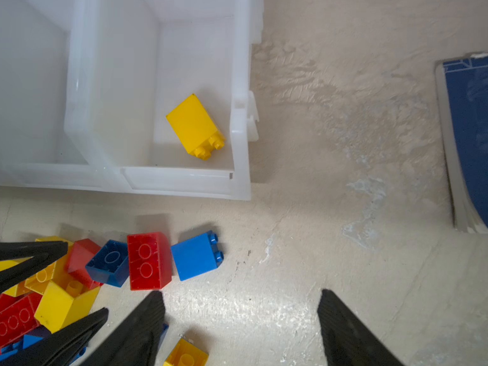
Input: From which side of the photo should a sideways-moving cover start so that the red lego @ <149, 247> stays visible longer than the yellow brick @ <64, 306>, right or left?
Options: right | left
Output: left
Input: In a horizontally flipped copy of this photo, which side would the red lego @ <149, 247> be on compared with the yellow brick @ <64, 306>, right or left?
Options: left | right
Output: left
